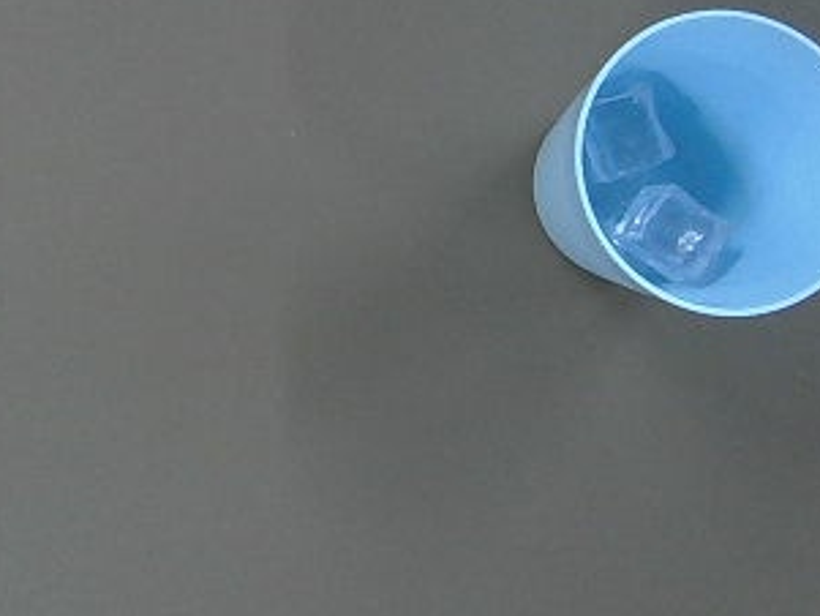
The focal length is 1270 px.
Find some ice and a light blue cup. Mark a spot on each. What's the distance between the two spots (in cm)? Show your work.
Ice: pixel (666, 230), depth ≈ 35.4 cm
Light blue cup: pixel (785, 121), depth ≈ 34.5 cm
Gap across the image ≈ 4.2 cm
Depth gap = 35.4 - 34.5 = 0.9 cm
Total distance = √(gap across the image² + depth gap²) = √(4.2² + 0.9²) = 4.3 cm
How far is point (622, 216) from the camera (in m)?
0.366
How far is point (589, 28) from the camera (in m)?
0.403
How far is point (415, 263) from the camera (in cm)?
39.4
